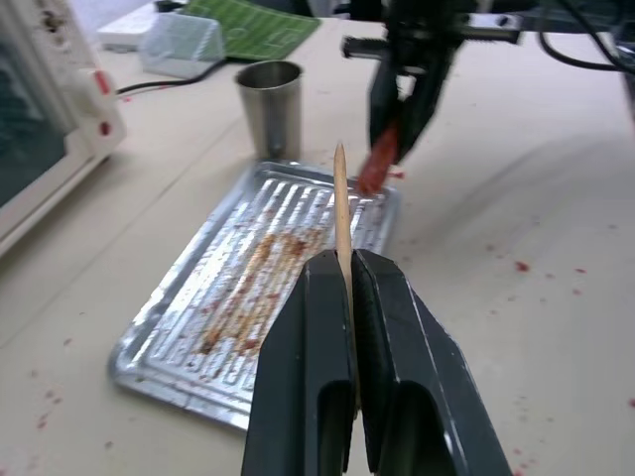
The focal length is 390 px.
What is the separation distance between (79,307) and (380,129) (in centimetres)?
24.2

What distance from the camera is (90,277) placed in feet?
0.97

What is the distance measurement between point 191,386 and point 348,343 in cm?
18.4

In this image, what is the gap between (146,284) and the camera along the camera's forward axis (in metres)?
0.28

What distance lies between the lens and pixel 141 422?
21.1 cm

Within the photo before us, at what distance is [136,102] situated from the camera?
50.8 cm

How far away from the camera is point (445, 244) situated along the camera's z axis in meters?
0.29

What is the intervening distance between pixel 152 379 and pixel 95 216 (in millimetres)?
192

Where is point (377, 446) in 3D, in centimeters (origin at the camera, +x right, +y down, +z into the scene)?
(1.0, 3.5, 6.6)

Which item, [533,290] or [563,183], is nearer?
[533,290]

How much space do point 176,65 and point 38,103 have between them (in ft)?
0.98

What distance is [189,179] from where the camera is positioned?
1.242 feet

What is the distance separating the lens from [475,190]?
0.34 m

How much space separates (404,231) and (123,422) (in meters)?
0.22

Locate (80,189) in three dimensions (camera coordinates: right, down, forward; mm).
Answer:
(-228, -49, 378)

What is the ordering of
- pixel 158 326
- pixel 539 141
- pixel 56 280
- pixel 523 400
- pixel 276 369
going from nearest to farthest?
1. pixel 276 369
2. pixel 523 400
3. pixel 158 326
4. pixel 56 280
5. pixel 539 141

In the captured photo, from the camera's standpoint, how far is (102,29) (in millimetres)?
651

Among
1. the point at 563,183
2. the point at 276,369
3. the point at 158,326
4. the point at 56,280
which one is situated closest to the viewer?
the point at 276,369

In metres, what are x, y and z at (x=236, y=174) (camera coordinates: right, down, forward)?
(-0.077, -0.065, 0.380)

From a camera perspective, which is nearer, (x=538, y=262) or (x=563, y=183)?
(x=538, y=262)

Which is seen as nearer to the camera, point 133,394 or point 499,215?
point 133,394

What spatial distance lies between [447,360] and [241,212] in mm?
284

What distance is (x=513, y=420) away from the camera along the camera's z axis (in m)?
0.20
